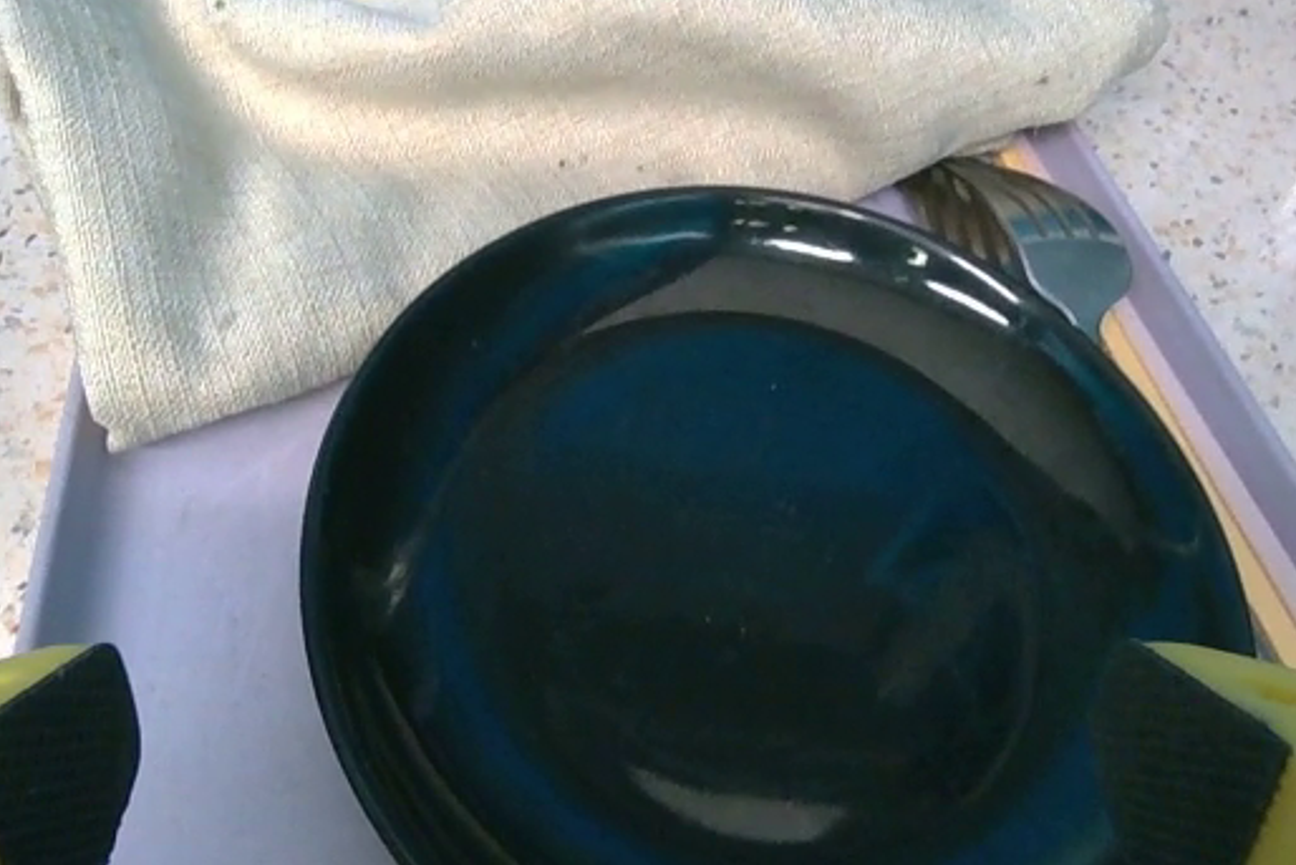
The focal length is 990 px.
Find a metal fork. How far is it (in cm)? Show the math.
Location: (1050, 233)
Opposite edges: (932, 167), (1123, 292)
Span in pixels = √((1123 − 932)² + (292 − 167)²) = 228 px
Actual span ≈ 4.9 cm
Distance = focal length × actual span / span in pixels = 990 × 4.9 / 228 = 21.3 cm
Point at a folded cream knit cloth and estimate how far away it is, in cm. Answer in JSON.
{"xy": [548, 94], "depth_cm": 20.8}
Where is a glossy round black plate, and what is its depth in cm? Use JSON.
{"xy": [772, 551], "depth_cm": 16.5}
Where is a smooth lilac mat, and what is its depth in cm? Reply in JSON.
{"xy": [170, 598], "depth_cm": 16.3}
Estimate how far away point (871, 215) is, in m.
0.20
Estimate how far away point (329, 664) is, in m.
0.14
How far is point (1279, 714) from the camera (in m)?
0.07
